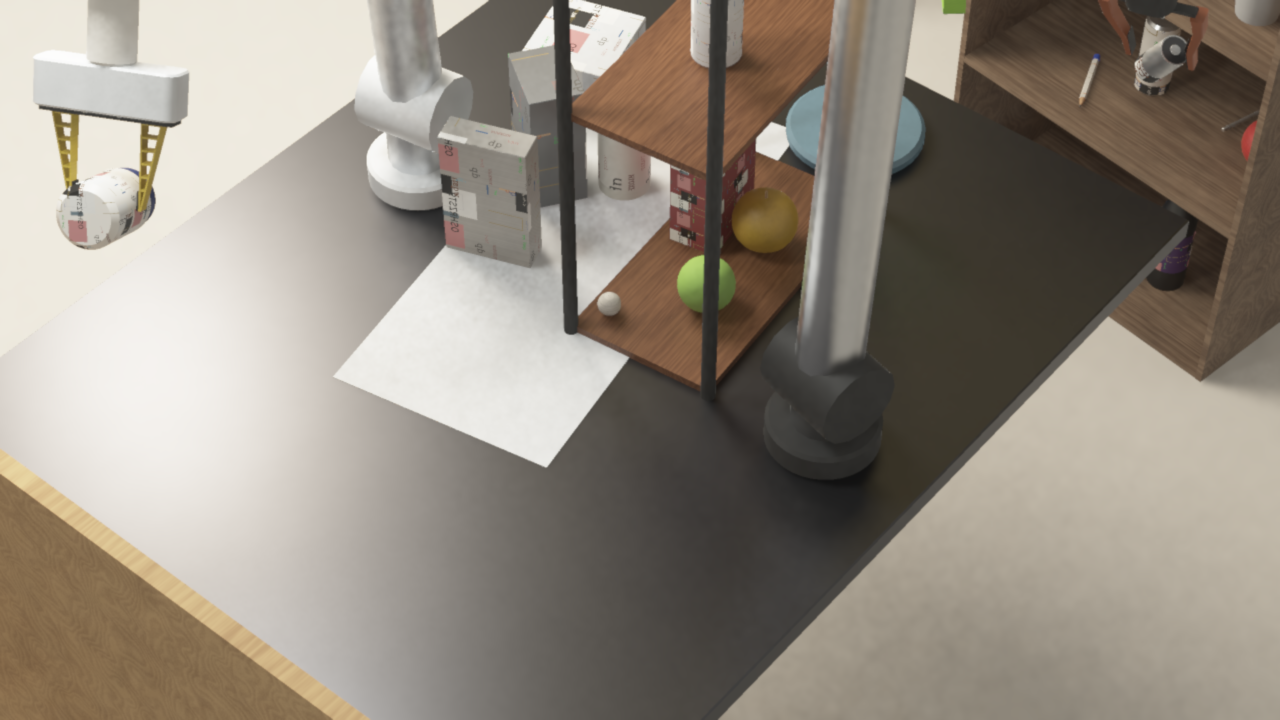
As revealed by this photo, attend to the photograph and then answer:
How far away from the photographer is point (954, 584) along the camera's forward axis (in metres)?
3.50

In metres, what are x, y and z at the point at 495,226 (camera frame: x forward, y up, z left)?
(2.775, 0.150, 0.162)

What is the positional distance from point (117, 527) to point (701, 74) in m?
0.76

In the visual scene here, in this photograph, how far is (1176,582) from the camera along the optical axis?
11.502 feet

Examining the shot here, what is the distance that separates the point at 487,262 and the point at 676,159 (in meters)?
0.42

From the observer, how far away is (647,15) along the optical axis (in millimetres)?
3114

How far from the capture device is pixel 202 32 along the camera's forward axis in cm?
433.4

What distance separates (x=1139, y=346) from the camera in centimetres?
381.8

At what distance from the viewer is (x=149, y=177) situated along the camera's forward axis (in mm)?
2323

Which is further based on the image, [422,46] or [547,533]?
[422,46]

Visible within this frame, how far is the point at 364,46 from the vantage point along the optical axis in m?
4.31

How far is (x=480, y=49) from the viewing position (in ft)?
10.07

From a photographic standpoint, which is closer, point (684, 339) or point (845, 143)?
point (845, 143)

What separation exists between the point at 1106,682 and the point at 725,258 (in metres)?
0.97

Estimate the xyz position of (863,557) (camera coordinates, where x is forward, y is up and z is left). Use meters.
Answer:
(2.529, -0.202, -0.229)

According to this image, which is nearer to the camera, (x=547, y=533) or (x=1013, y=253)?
(x=547, y=533)

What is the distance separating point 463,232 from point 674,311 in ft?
0.85

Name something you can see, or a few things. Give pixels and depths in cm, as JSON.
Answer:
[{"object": "ball", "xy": [609, 303], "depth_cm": 272.3}, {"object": "battery", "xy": [1161, 59], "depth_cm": 256.1}]
